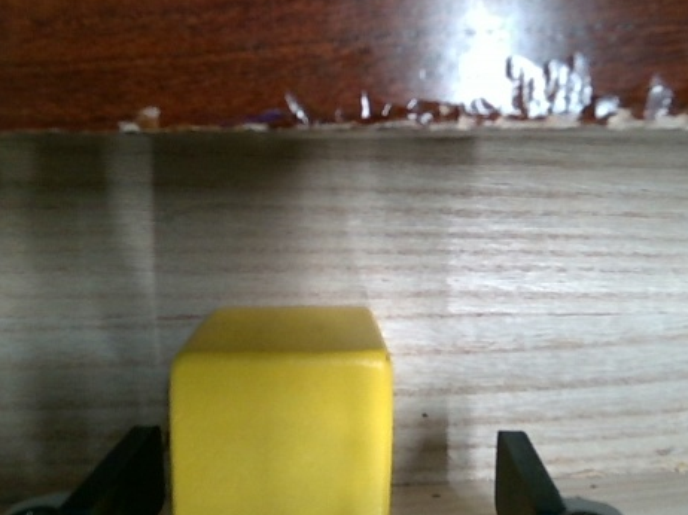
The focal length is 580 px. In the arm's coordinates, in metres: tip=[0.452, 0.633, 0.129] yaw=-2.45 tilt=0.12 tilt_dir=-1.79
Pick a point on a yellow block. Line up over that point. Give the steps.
Yellow block: pixel (282, 390)
Where the gripper would land: (335, 445)
Error right in the image ≈ -0.013 m
Error up in the image ≈ 0.029 m
Image right, in the arm's axes = (cos(yaw), sin(yaw)) = (cos(-2.45), sin(-2.45)) = (-0.770, -0.638)
Image up, in the arm's axes = (-sin(yaw), cos(yaw)) = (0.638, -0.770)
Move = error right * image right + error up * image up = -0.013 * (-0.770, -0.638) + 0.029 * (0.638, -0.770) = (0.029, -0.014) m
Target = tip + move = (0.452, 0.633) + (0.029, -0.014) = (0.481, 0.619) m
Distance to move = sqrt(0.029^2 + (-0.014)^2) = 0.032 m
Lined up before the move (within 0.02 m)? 0.032 >= 0.02, so no
